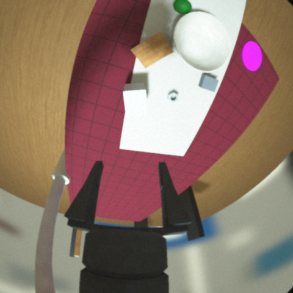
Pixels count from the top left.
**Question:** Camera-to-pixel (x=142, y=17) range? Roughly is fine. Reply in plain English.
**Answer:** Pixel (x=142, y=17) sits about 18 cm away.

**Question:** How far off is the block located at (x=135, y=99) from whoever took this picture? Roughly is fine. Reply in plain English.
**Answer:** Roughly 25 cm from the viewpoint.

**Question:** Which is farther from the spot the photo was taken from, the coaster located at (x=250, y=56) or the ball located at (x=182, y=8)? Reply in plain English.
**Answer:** The coaster is more distant.

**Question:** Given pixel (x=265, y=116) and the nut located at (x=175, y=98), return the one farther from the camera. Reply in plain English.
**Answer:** I think pixel (x=265, y=116).

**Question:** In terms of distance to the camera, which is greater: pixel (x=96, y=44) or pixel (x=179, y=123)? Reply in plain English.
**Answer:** Pixel (x=179, y=123) sits farther back.

